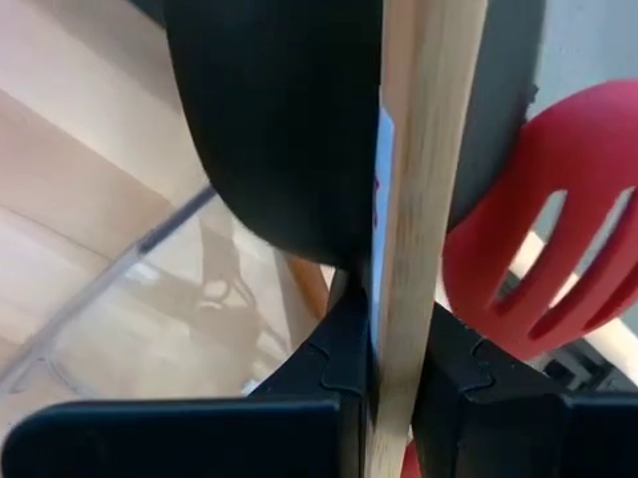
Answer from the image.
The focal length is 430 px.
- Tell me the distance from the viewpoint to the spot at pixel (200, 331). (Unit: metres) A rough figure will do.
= 0.21
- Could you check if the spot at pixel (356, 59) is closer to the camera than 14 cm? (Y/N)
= Y
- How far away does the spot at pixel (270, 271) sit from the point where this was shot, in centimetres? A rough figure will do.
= 21
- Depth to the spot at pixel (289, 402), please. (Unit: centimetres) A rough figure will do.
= 4
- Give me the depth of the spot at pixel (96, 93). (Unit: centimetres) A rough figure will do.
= 17
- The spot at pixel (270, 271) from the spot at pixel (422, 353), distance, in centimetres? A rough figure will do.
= 14
